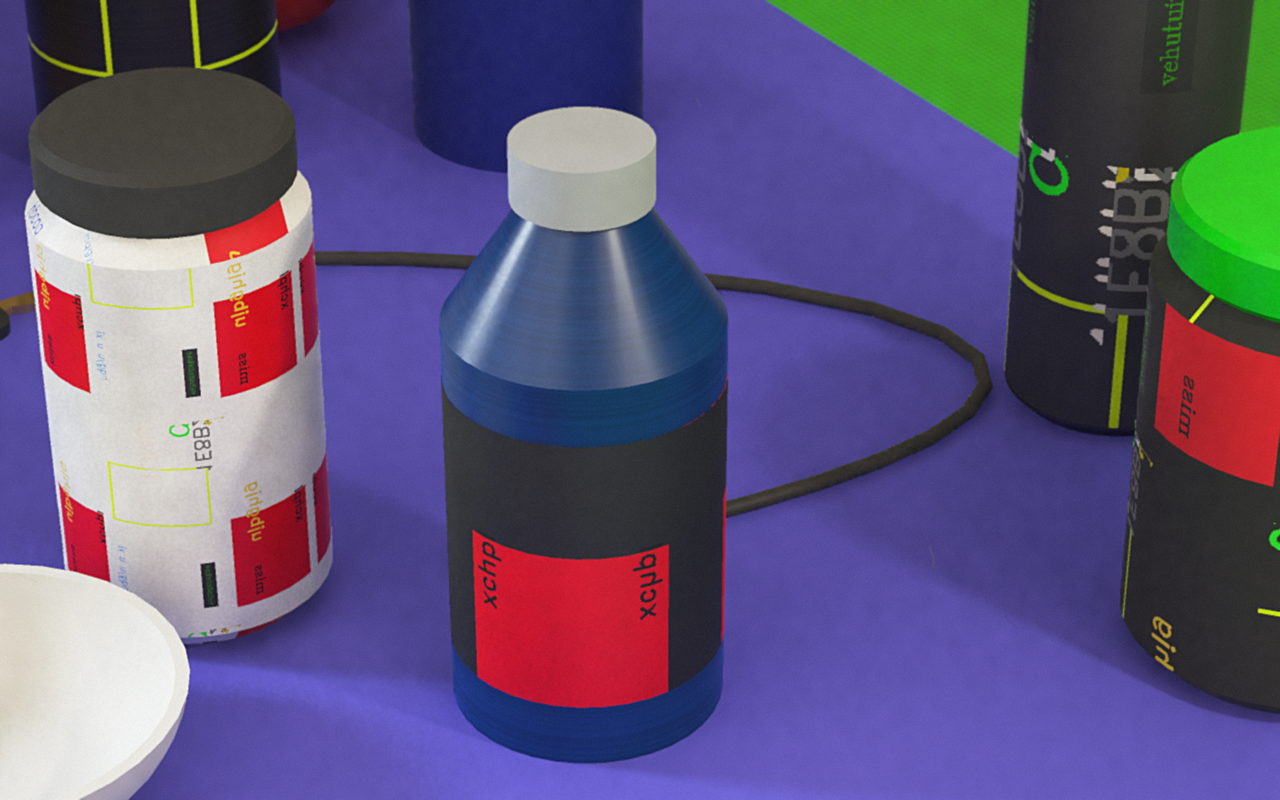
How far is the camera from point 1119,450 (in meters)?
0.795

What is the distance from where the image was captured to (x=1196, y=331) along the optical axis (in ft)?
2.173

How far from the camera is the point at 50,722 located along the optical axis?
69.2 centimetres

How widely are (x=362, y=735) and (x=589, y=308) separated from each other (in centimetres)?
11.8

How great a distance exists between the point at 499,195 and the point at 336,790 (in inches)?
10.87

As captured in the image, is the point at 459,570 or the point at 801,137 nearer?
the point at 459,570

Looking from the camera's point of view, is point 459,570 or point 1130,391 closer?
point 459,570

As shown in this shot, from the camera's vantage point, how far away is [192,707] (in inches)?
27.69

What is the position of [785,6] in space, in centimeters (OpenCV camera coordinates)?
(14.1, -38.2, 310.5)

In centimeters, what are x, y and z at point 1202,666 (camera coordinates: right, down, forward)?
(12.3, 5.8, 69.7)

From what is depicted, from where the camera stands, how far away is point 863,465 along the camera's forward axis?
78.2cm

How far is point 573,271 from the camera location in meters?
0.639

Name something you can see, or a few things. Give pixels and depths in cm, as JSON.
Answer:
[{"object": "jar", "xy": [182, 345], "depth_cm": 67.7}]

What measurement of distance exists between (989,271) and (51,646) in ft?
0.977

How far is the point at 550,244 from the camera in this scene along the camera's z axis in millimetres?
640

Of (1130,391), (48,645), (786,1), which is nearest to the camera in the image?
(48,645)

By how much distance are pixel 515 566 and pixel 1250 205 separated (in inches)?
6.71

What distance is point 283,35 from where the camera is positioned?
100.8 cm
